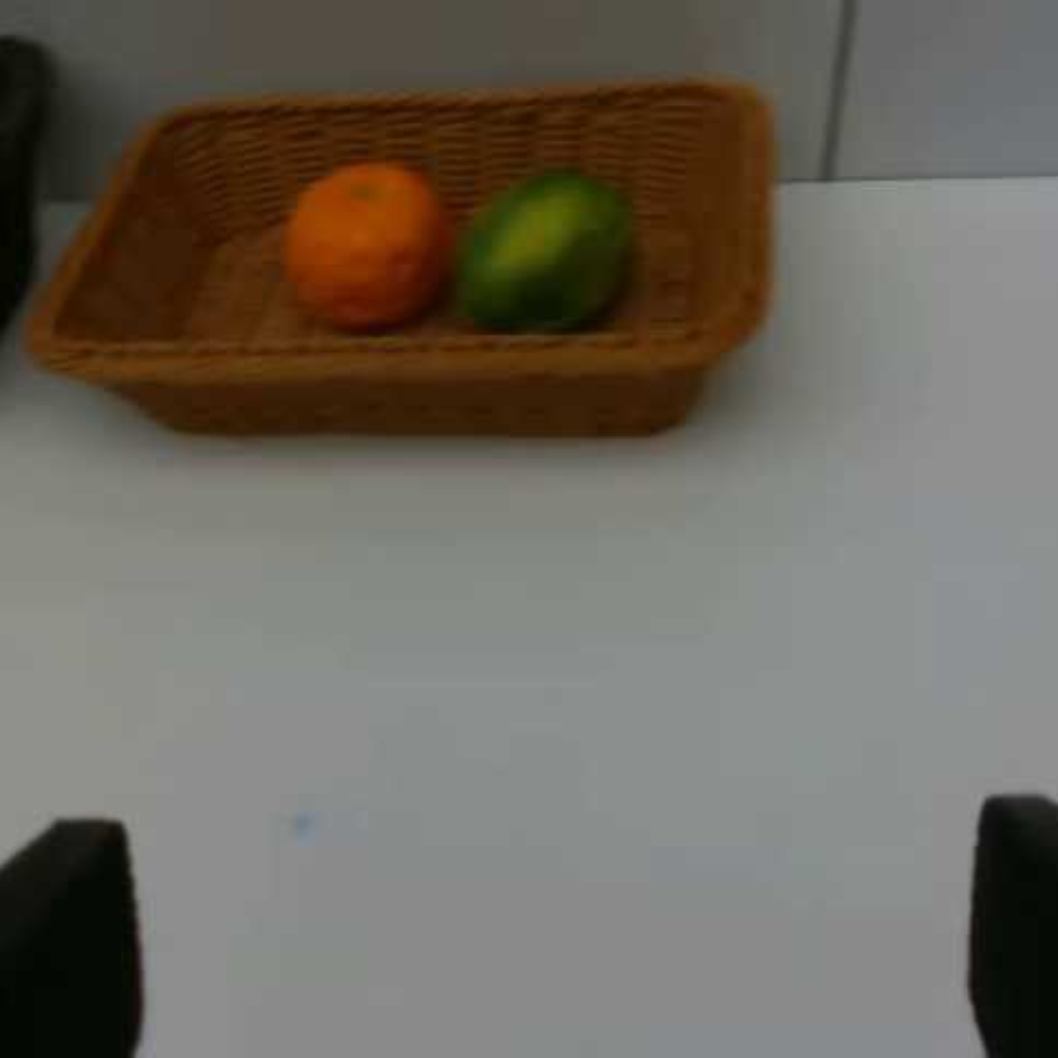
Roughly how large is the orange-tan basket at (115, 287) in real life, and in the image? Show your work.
Physical size ≈ 28.6 cm
Opposite edges: (62, 258), (770, 258)
Apparent size = 770 - 62 = 708 px
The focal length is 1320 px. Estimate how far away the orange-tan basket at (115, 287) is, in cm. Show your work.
Depth = focal length * physical size / apparent size = 1320 * 28.6 / 708 = 53.3 cm
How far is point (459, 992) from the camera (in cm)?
39.0
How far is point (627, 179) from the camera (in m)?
0.62
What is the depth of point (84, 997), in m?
0.11
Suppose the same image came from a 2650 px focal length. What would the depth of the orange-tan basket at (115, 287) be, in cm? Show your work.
Depth = focal length * physical size / apparent size = 2650 * 28.6 / 708 = 107.0 cm
